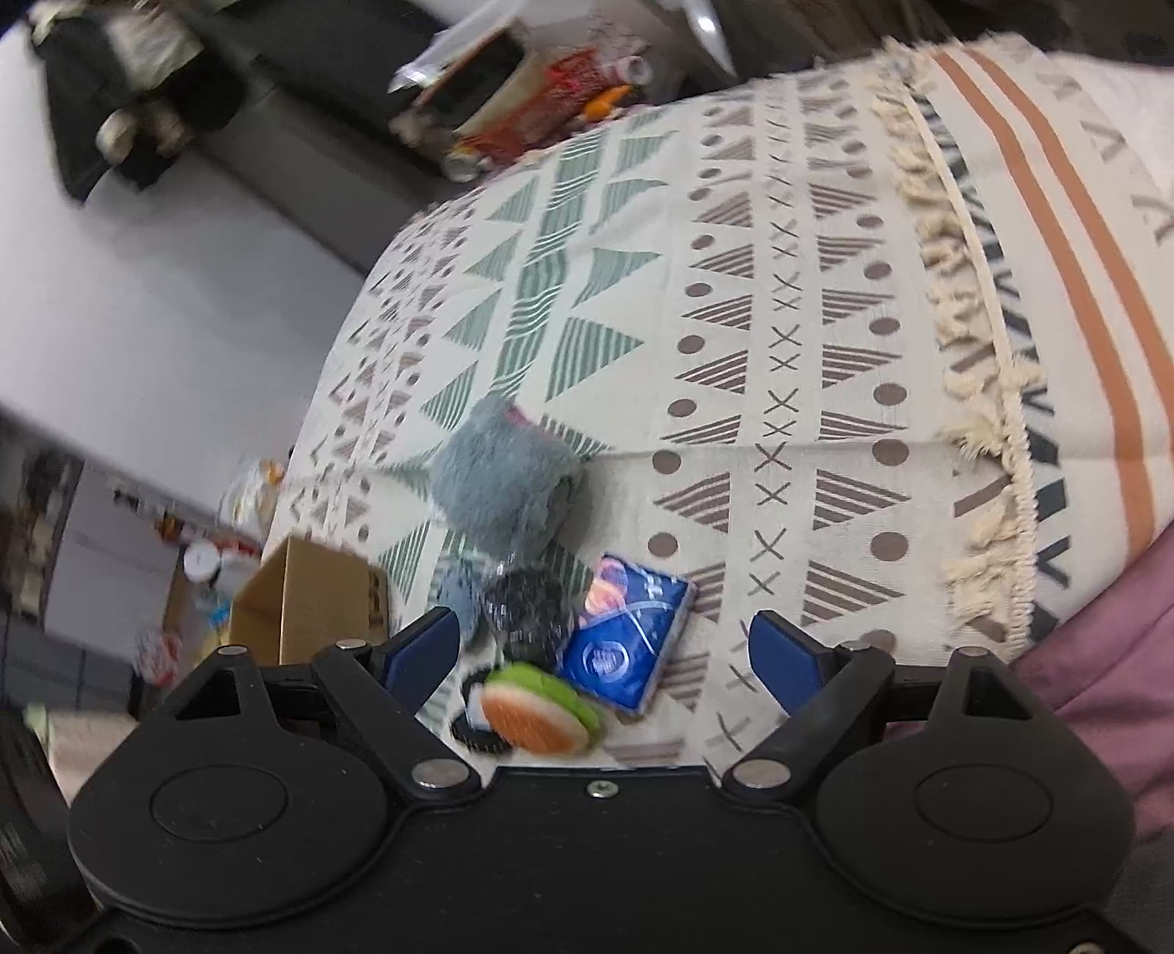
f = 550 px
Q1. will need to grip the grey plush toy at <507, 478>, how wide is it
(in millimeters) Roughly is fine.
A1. 80 millimeters

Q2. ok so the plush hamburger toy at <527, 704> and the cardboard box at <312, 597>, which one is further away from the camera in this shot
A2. The cardboard box

